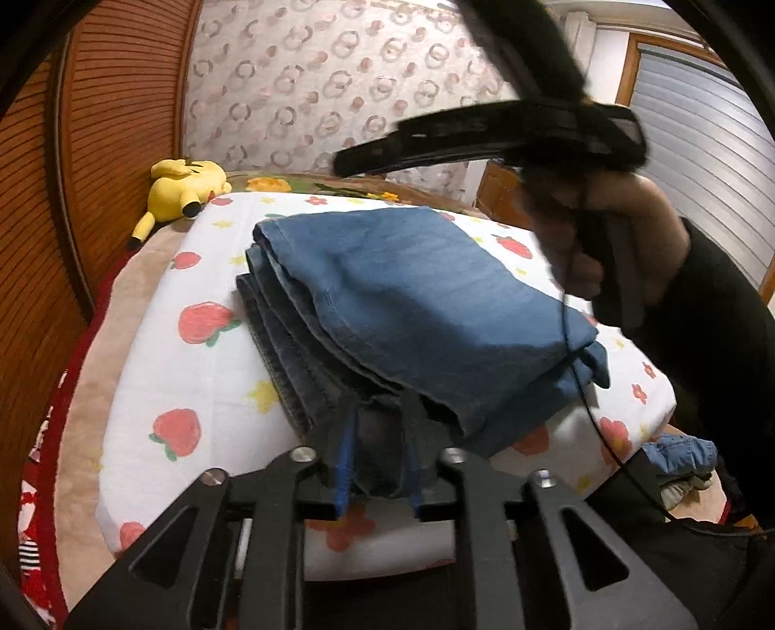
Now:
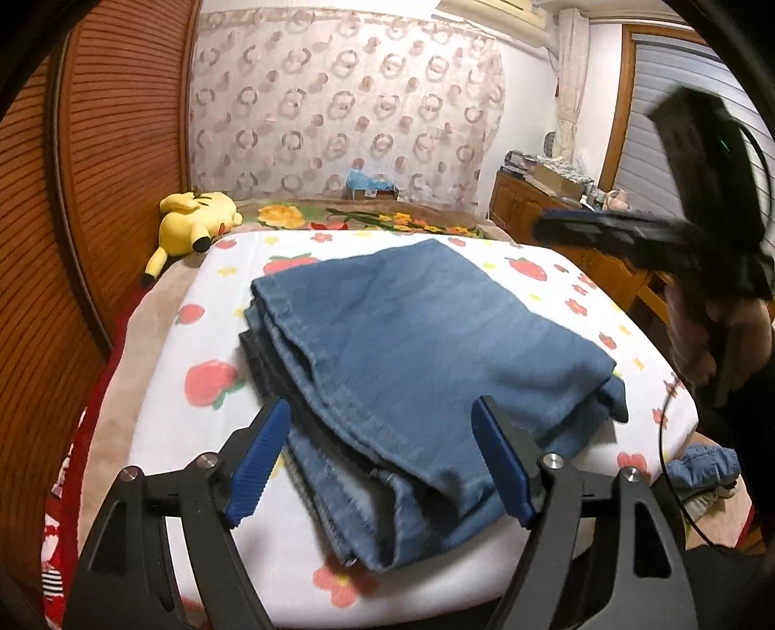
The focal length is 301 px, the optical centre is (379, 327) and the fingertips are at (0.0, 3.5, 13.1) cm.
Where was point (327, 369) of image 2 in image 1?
[328, 301]
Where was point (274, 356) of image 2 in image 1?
[275, 292]
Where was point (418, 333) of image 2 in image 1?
[412, 282]
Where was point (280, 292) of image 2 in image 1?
[282, 236]
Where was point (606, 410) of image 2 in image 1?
[589, 372]
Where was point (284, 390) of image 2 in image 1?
[281, 326]
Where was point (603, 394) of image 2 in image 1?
[587, 355]
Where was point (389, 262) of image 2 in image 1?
[384, 220]
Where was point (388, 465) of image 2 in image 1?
[391, 387]
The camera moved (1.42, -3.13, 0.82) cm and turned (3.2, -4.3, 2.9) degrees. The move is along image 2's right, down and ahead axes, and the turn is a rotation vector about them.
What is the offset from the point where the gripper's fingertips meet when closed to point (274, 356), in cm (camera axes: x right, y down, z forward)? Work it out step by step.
Same point in image 1: (275, 292)
Lens distortion: small
With the camera's turn undone = (275, 292) rotated by (-3.2, 4.3, -2.9) degrees = (299, 314)
Disparity in y = 314 - 356 = -42 px
Pixels from centre = 314 - 327 = -13 px
Depth = (focal length · move down - pixels from centre · move ahead) / disparity = (301 · (-3.13) - (-13) · 0.82) / (-42) = (-942.13 - (-10.66)) / (-42) = -931.47 / (-42) = 22.2 cm
Right of the camera ≈ -8.1 cm
Down from the camera ≈ 2.2 cm
From the fingertips = (right, down, depth) - fingertips = (-8.1, 2.2, 22.2) - (0.0, 3.5, 13.1) = (-8.1, -1.3, 9.1) cm
Is that point where the fingertips would close? no
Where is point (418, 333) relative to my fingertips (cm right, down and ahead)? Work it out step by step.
Same point in image 1: (412, 282)
Lens distortion: small
With the camera's turn undone = (412, 282) rotated by (-3.2, 4.3, -2.9) degrees = (433, 296)
Disparity in y = 296 - 333 = -37 px
Pixels from centre = 296 - 327 = -31 px
Depth = (focal length · move down - pixels from centre · move ahead) / disparity = (301 · (-3.13) - (-31) · 0.82) / (-37) = (-942.13 - (-25.42)) / (-37) = -916.71 / (-37) = 24.8 cm
Right of the camera = (x - centre x) · depth / focal length = (418 - 379) · 24.8 / 301 = 3.2 cm
Down from the camera = (y - centre y) · depth / focal length = (333 - 327) · 24.8 / 301 = 0.5 cm
From the fingertips = (right, down, depth) - fingertips = (3.2, 0.5, 24.8) - (0.0, 3.5, 13.1) = (3.2, -3.0, 11.7) cm
Is that point where the fingertips would close? no
